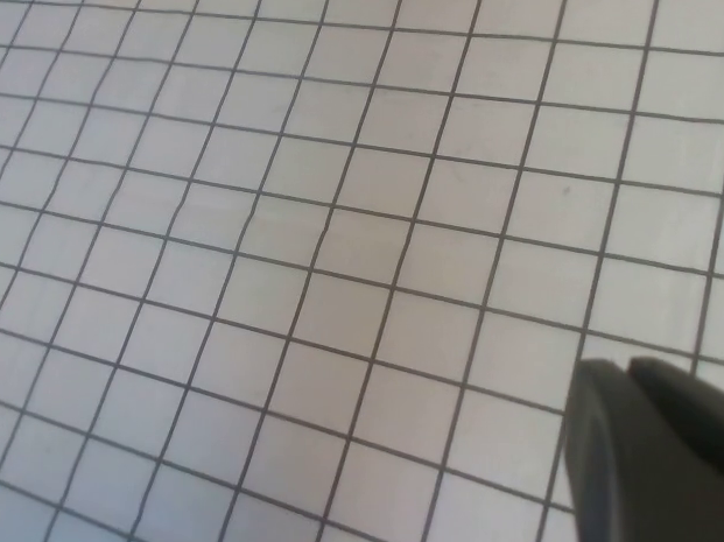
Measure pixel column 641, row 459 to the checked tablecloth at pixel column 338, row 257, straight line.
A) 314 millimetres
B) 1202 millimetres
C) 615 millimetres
A
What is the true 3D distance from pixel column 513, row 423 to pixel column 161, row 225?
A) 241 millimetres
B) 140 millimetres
A
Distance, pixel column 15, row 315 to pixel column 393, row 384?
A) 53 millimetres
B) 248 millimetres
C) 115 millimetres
B
